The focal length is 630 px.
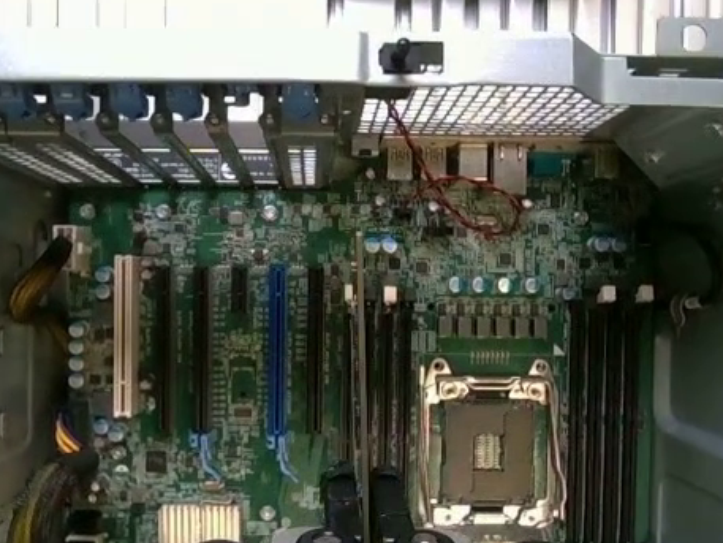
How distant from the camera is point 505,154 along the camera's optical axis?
320 millimetres

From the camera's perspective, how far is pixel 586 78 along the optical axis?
20.6cm

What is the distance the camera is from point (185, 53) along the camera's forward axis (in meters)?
0.189

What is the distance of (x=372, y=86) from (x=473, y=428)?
205 mm

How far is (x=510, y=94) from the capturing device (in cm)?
25.6

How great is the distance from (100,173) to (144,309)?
7.6 centimetres

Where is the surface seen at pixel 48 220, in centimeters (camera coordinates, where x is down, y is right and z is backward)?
(-2.7, -16.7, -32.1)

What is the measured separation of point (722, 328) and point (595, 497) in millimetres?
112

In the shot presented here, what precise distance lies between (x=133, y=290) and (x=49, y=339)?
0.173 ft

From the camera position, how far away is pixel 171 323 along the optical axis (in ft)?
1.070

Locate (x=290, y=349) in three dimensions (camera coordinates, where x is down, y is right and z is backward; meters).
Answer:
(0.042, -0.039, -0.336)

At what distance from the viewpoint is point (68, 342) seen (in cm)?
32.1

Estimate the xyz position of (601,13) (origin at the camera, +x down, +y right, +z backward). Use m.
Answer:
(-0.148, 0.138, -0.380)

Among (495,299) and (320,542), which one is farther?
(495,299)

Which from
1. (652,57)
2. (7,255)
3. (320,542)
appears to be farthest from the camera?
(7,255)

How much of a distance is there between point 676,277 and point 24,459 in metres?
0.345

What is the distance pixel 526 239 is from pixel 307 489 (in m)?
0.182

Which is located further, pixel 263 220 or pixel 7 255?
pixel 263 220

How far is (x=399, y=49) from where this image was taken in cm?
19.6

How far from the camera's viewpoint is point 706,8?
15.14 inches

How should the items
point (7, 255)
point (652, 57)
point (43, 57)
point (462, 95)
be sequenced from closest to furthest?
point (43, 57) < point (652, 57) < point (462, 95) < point (7, 255)

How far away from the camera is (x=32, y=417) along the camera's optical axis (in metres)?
0.297

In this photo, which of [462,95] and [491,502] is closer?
[462,95]
